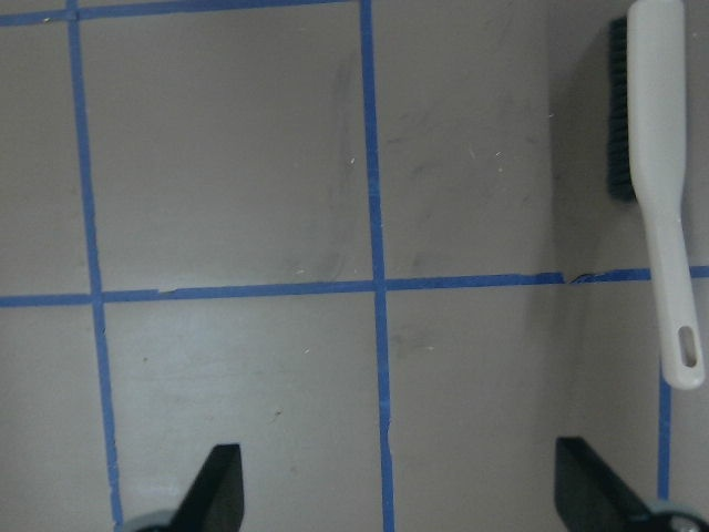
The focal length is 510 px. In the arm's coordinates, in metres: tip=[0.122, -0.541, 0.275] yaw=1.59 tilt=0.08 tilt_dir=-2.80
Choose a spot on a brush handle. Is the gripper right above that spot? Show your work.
Brush handle: at (680, 340)
Going straight down, the gripper lands at: (383, 327)
Gap right in the image: about 0.205 m
Gap up in the image: about -0.004 m
Image right, in the arm's axes = (cos(yaw), sin(yaw)) = (cos(1.59), sin(1.59)) = (-0.019, 1.000)
Image up, in the arm's axes = (-sin(yaw), cos(yaw)) = (-1.000, -0.019)
Move = gap right * image right + gap up * image up = 0.205 * (-0.019, 1.000) + (-0.004) * (-1.000, -0.019) = (0.000, 0.205) m
Target = tip + move = (0.122, -0.541) + (0.000, 0.205) = (0.122, -0.336) m
Length of the move = sqrt(0.000^2 + 0.205^2) = 0.205 m
Lined up (within 0.02 m)? 0.205 >= 0.02, so no
